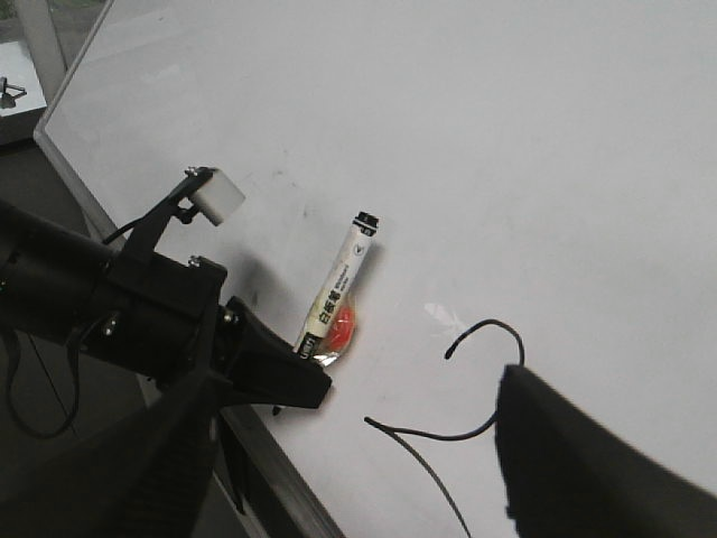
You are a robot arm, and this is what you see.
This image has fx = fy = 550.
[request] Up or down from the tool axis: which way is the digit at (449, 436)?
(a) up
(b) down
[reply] b
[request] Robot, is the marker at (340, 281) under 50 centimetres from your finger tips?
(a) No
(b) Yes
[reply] b
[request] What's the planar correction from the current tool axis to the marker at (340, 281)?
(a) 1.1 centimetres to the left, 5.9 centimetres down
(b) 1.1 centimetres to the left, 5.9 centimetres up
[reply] a
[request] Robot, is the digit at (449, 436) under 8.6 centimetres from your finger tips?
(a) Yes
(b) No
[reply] b
